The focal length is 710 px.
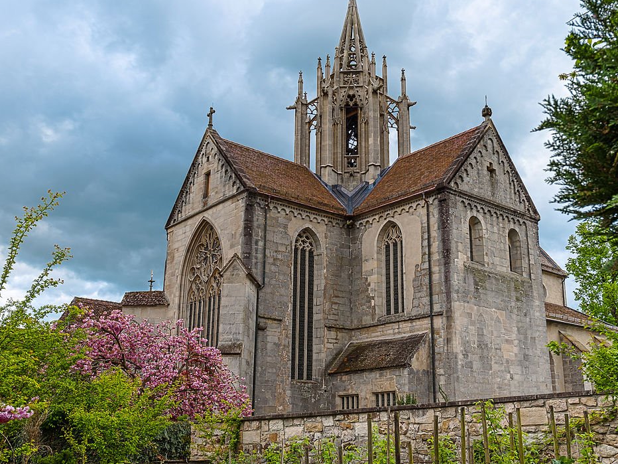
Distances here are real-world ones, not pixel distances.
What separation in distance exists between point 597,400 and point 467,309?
13.2m

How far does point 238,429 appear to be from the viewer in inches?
563

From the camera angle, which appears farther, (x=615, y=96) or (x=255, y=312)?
(x=255, y=312)

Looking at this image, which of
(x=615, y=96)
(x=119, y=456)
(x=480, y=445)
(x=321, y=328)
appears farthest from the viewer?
(x=321, y=328)

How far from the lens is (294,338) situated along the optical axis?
77.1 feet

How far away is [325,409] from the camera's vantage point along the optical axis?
22.9 metres

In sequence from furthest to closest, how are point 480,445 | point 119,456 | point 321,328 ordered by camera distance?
point 321,328 > point 119,456 > point 480,445

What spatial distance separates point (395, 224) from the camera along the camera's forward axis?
80.1 feet

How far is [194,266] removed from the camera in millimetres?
26203

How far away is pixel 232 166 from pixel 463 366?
403 inches

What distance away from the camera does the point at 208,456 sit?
14.6 meters

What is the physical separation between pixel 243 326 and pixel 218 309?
11.0 feet

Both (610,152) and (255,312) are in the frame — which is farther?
(255,312)

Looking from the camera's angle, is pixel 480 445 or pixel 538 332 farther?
pixel 538 332

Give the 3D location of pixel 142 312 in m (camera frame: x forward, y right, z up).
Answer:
(26.34, -6.04, -2.91)

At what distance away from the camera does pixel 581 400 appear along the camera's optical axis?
913 centimetres

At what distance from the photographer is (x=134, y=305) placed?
26.4m

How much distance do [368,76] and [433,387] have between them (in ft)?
47.2

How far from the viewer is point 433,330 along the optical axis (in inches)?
860

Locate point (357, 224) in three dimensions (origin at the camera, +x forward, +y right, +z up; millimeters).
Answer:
(25897, 1758, 292)

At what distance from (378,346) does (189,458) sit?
9.22 meters

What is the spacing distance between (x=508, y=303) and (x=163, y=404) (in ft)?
46.1

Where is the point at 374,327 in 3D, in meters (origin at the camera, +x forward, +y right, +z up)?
(23.96, 2.23, -3.21)
